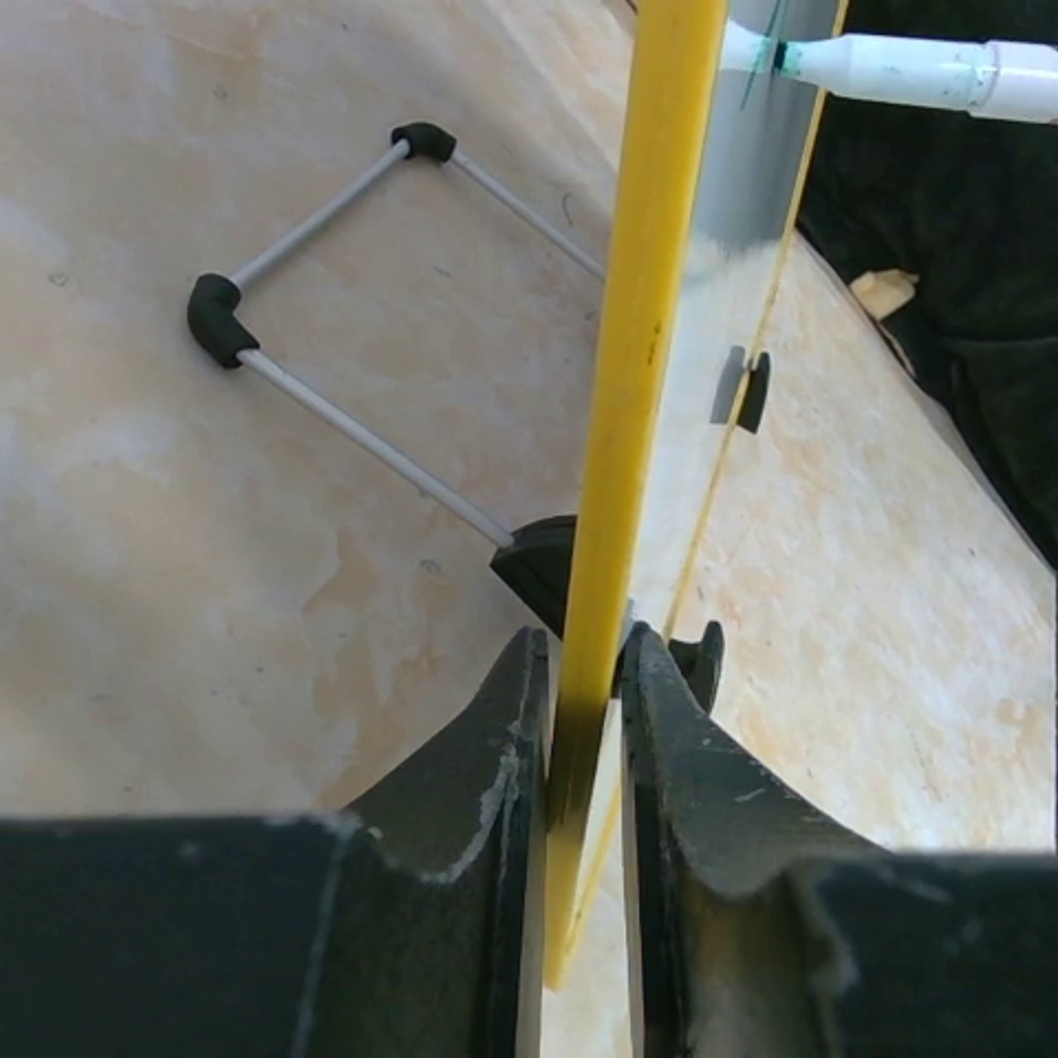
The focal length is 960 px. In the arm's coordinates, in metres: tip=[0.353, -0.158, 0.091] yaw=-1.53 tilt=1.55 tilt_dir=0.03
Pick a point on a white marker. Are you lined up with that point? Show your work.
White marker: at (1012, 82)
Where the gripper would land if lowered straight down: (340, 818)
Offset right in the picture ≈ 0.009 m
Offset up in the picture ≈ 0.055 m
Picture right, in the arm's axes = (cos(yaw), sin(yaw)) = (cos(-1.53), sin(-1.53)) = (0.041, -0.999)
Picture up, in the arm's axes = (-sin(yaw), cos(yaw)) = (0.999, 0.041)
Move = offset right * picture right + offset up * picture up = 0.009 * (0.041, -0.999) + 0.055 * (0.999, 0.041) = (0.055, -0.007) m
New position = tip + move = (0.353, -0.158) + (0.055, -0.007) = (0.408, -0.165) m
Length of the move = sqrt(0.055^2 + (-0.007)^2) = 0.055 m
Lined up (within 0.02 m)? 0.055 >= 0.02, so no
